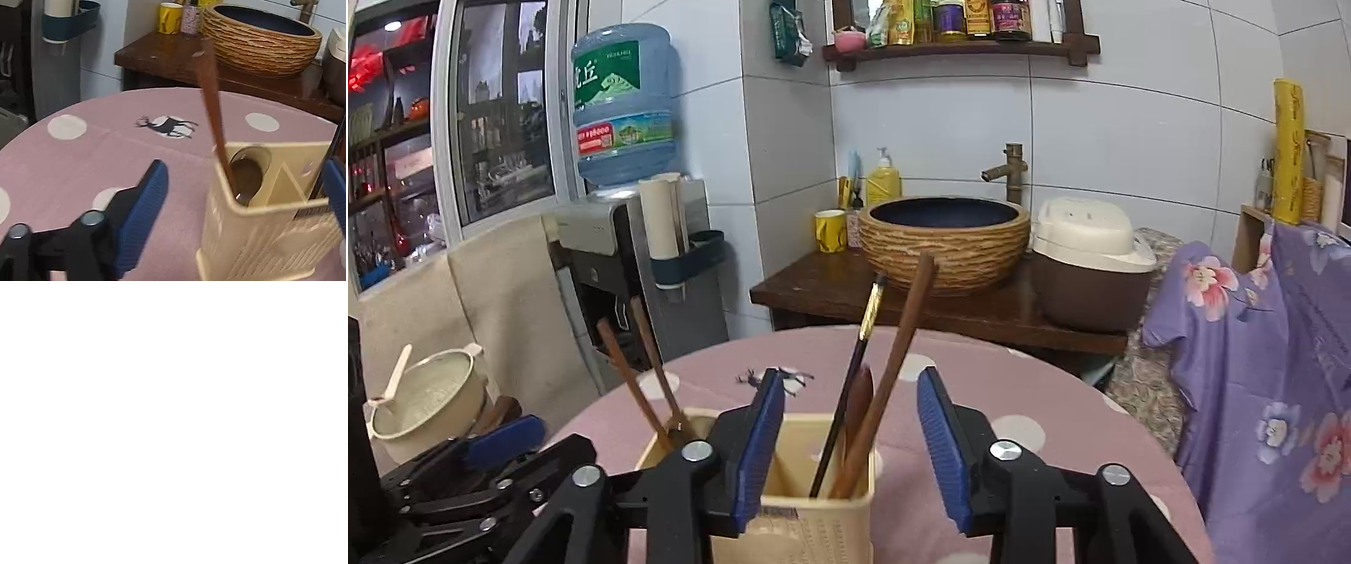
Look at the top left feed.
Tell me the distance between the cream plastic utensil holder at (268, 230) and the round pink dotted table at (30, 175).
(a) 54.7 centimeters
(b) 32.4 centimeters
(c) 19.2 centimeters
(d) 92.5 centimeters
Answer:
b
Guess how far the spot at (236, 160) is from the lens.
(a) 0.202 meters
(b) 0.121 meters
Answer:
a
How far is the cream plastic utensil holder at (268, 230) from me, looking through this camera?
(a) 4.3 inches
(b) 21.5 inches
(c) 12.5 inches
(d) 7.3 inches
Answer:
d
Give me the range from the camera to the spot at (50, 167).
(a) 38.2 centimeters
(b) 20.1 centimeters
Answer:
a
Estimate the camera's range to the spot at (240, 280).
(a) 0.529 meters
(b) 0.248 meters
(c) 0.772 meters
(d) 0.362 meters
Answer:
b
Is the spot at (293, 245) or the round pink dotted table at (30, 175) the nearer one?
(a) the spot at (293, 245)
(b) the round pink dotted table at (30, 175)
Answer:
a
